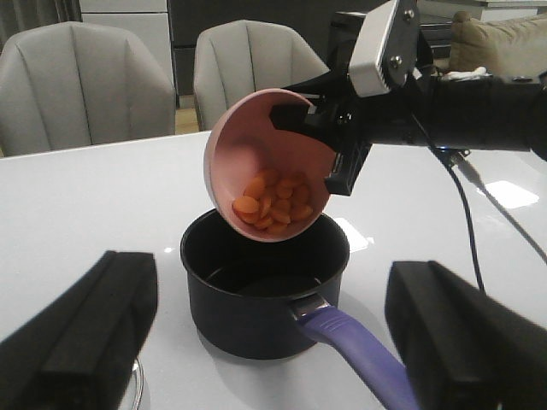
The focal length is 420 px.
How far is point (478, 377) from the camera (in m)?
0.074
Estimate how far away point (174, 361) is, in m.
0.398
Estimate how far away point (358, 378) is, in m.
0.385
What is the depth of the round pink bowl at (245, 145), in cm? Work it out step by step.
Real size ≈ 12.8 cm
Opposite edges: (237, 102), (300, 232)
Size in the image = √((300 - 237)² + (232 - 102)²) = 144 px
Depth = focal length × real size / size in the image = 420 × 12.8 / 144 = 37.3 cm
